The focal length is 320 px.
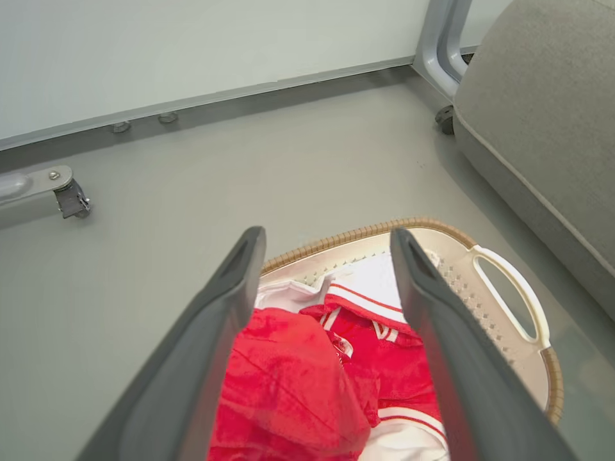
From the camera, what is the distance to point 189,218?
1.740 feet

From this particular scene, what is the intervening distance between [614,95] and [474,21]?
50.3 centimetres

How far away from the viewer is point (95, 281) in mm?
468

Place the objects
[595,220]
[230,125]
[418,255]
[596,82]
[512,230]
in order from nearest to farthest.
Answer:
1. [418,255]
2. [596,82]
3. [595,220]
4. [512,230]
5. [230,125]

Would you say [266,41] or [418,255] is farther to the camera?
[266,41]

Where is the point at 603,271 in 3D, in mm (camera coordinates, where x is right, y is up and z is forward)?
(381, -54, 379)

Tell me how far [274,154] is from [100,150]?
337 mm

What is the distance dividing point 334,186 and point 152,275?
33.3 centimetres

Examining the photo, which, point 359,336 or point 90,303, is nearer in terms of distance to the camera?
point 359,336

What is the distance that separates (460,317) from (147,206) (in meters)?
0.563

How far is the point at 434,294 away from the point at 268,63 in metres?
0.607

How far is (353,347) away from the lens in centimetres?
33.4

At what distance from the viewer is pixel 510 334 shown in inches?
12.36

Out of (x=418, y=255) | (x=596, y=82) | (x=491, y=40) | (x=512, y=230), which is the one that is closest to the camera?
(x=418, y=255)

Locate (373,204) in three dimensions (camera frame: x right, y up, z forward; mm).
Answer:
(119, 47, 555)

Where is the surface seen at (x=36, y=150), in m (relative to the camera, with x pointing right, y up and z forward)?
(-0.523, 0.155, 0.600)

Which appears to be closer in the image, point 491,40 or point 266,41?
point 491,40

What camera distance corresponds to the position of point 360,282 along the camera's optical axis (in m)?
0.347

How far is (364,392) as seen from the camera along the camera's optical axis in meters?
0.293

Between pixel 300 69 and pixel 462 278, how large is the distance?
0.494m

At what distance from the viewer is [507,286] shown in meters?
0.475

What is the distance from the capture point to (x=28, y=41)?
1.366 feet

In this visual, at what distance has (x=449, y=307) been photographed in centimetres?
7.7
